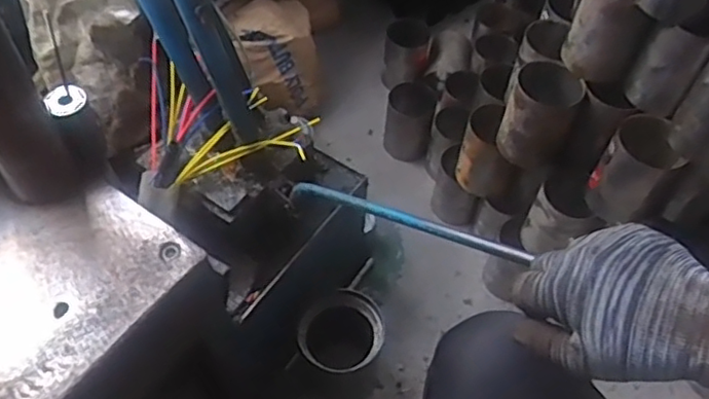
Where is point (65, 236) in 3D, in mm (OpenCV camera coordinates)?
(-276, 35, 608)

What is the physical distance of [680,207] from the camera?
81.0 centimetres

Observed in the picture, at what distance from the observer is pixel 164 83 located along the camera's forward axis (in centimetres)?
72.4

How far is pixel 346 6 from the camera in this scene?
1.412m

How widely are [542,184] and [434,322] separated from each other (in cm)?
30.3

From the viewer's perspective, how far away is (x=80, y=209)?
2.060 ft

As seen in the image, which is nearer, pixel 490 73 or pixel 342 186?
pixel 342 186

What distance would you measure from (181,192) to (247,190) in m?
0.077

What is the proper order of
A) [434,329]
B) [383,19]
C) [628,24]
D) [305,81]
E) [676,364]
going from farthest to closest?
1. [383,19]
2. [305,81]
3. [434,329]
4. [628,24]
5. [676,364]

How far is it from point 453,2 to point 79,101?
1051 mm

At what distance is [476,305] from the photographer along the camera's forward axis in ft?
3.468

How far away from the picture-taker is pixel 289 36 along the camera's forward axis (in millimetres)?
1155

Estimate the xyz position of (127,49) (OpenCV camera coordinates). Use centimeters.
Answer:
(-27.7, -18.3, 77.5)

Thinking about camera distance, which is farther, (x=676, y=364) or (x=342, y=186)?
(x=342, y=186)

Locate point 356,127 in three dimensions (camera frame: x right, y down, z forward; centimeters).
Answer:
(0.4, -14.9, 127.7)

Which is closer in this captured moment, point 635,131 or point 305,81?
point 635,131

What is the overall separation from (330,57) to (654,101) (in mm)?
751

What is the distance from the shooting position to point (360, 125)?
1280 mm

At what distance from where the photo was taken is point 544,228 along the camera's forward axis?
2.983ft

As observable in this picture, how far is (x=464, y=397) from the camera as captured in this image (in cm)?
51.6

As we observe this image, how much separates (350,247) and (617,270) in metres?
0.704

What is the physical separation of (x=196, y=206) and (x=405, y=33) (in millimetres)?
674

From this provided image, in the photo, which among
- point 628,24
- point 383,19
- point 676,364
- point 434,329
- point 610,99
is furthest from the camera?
point 383,19
